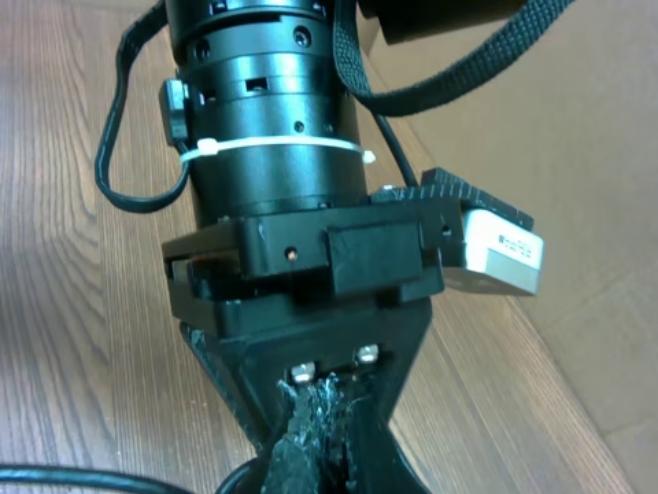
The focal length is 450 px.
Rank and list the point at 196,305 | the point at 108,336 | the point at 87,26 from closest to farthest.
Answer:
the point at 196,305 < the point at 108,336 < the point at 87,26

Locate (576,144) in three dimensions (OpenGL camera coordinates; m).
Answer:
(0.319, 0.132, -0.558)

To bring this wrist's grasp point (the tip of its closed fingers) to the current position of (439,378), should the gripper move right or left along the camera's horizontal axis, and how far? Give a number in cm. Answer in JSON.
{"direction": "right", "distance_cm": 13.0}

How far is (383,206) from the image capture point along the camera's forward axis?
107 millimetres

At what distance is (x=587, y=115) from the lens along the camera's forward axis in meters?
0.543

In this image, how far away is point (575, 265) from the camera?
0.573 m

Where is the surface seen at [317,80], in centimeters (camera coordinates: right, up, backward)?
(-0.3, 4.8, -12.7)

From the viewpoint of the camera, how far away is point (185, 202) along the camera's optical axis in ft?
1.881

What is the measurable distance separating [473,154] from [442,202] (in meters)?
0.641

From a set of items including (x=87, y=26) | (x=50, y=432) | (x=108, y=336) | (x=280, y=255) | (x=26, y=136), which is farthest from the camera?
(x=87, y=26)

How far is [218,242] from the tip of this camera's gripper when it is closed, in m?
0.048

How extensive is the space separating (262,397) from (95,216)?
0.482 metres

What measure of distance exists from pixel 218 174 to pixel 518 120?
0.615 metres

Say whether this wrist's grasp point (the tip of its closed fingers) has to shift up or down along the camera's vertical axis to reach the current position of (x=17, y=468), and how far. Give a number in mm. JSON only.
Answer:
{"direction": "down", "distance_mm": 143}

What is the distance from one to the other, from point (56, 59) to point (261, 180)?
0.703 metres

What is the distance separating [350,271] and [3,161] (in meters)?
0.584

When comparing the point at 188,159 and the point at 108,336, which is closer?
the point at 188,159

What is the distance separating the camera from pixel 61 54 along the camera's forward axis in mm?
665

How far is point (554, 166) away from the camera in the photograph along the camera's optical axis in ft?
1.928

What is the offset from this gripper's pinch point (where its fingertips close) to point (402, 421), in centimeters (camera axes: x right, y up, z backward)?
(7.7, -15.7, -38.9)

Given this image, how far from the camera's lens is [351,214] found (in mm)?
102

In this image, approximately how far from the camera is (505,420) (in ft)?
1.718

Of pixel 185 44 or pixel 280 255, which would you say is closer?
pixel 280 255

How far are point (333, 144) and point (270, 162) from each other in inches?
0.76

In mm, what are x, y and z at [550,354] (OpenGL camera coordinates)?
(308, -150, -606)

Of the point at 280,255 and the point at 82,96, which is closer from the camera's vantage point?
the point at 280,255

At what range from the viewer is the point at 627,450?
1.733ft
